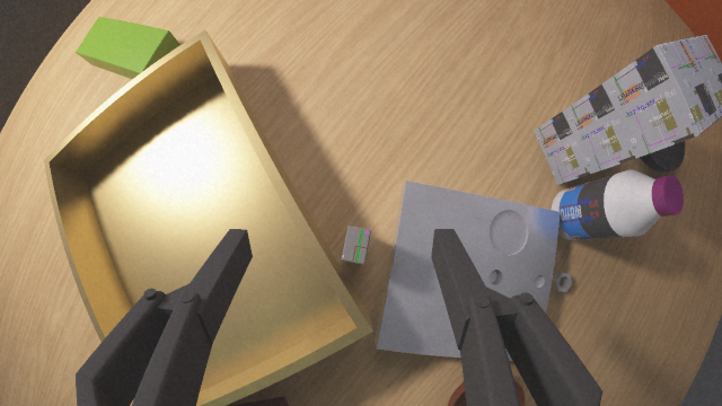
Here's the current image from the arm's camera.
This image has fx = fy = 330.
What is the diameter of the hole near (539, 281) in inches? 0.5
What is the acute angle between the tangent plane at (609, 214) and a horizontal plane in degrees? 90
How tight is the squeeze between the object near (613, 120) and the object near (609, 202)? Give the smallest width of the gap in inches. 0.3
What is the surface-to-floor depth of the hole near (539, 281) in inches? 0.2
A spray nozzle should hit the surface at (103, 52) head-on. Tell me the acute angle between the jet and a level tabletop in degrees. 90
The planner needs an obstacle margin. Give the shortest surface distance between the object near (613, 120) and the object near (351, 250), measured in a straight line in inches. 8.2
